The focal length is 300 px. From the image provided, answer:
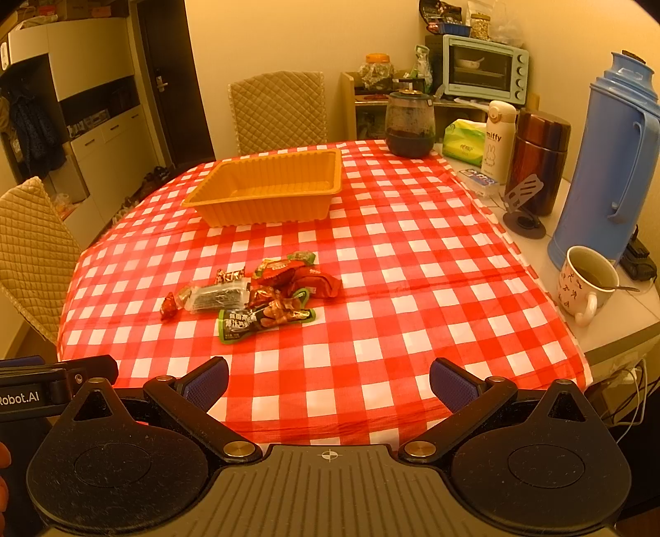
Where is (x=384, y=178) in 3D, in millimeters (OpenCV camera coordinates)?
(116, -227, 620)

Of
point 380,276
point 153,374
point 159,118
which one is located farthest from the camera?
point 159,118

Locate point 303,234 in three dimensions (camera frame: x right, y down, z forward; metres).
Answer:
(-0.042, -0.082, 0.493)

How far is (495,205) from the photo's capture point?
53.0 centimetres

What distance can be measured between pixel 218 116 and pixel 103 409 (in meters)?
1.72

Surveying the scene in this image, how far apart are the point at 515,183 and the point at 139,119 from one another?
10.905 ft

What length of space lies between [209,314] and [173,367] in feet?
0.28

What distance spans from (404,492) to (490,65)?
159.9cm

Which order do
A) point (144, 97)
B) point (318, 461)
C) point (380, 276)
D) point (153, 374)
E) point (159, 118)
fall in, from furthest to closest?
point (159, 118) → point (144, 97) → point (380, 276) → point (153, 374) → point (318, 461)

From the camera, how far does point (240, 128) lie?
48.80 inches

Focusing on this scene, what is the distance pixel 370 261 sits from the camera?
43.2 cm

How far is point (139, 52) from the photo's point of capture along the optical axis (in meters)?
2.01

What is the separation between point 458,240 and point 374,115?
4.195 ft

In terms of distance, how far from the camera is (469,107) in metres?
1.07

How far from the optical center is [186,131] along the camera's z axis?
280.8cm

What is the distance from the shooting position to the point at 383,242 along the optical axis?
1.516 ft

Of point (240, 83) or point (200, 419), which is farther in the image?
point (240, 83)

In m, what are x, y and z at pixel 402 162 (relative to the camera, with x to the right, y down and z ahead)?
(0.176, -0.297, 0.690)

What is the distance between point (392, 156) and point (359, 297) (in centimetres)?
48.3

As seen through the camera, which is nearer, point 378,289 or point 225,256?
point 378,289

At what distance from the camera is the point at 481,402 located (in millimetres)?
74

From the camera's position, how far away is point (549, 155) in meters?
0.42

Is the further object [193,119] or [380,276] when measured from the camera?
[193,119]
